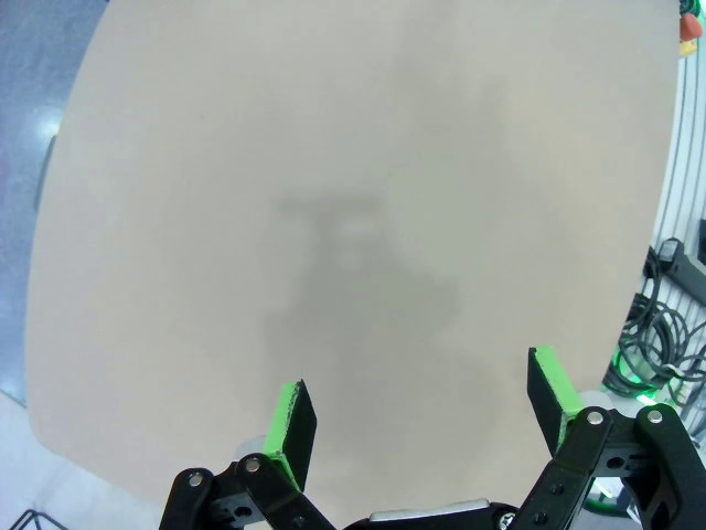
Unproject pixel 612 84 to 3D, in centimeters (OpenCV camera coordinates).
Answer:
(25.5, -18.5, 30.9)

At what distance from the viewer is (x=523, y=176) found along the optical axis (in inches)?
12.66

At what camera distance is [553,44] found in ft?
0.995

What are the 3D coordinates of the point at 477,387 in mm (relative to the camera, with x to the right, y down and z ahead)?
(112, 107, 349)

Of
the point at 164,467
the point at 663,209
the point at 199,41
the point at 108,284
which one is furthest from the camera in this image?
the point at 663,209

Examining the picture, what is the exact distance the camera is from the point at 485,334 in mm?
341

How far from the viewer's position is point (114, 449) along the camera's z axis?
0.352 meters

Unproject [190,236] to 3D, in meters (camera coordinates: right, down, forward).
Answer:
(-0.141, -0.030, 0.322)

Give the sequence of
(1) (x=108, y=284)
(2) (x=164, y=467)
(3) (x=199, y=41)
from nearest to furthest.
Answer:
(3) (x=199, y=41) < (1) (x=108, y=284) < (2) (x=164, y=467)

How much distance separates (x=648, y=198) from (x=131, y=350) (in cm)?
53.1

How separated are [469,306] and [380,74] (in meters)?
0.211

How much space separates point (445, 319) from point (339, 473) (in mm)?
183

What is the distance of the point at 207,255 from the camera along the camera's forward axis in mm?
325

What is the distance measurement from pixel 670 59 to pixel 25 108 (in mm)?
1961

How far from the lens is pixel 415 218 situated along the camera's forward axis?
325mm

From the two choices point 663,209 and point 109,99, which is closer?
point 109,99

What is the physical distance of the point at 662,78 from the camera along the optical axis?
0.307 metres

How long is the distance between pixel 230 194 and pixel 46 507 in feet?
6.926

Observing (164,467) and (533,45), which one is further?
(164,467)

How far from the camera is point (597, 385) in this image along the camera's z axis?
0.354m

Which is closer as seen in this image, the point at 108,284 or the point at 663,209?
the point at 108,284

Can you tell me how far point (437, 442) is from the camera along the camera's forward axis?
0.357 metres

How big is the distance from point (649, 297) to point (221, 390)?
0.568 metres
